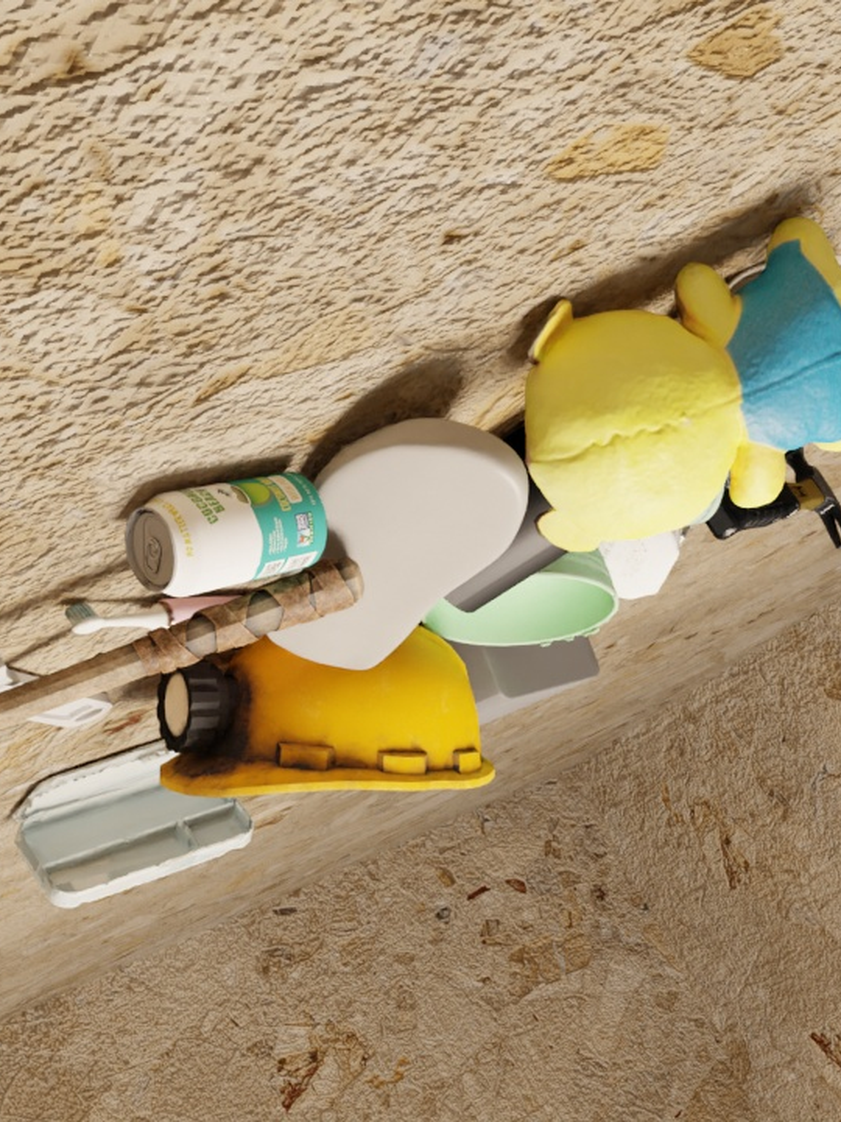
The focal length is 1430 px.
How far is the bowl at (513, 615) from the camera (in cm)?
108.7
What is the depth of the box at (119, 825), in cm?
123.9
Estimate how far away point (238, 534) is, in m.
0.739
